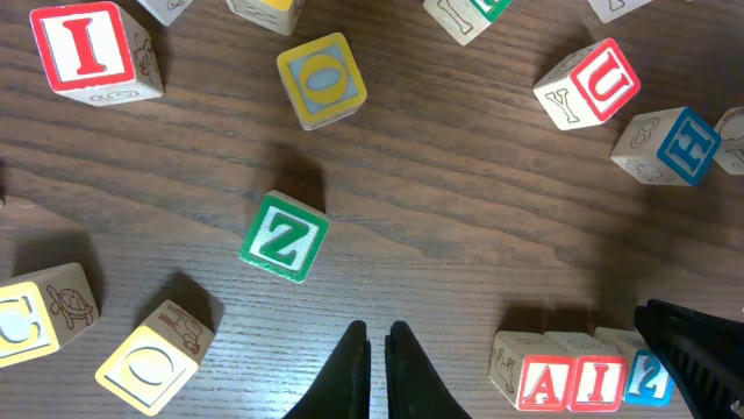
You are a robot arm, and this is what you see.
Q1. With the gripper at the image centre, which of its sides is more likely to bump the yellow wooden cube seen at (154,362), right or left?
A1. left

Q2. To line the yellow wooden cube seen at (154,362) up vertically with the block seen at (319,71) in the picture, must the yellow wooden cube seen at (154,362) slide to the right?
A2. yes

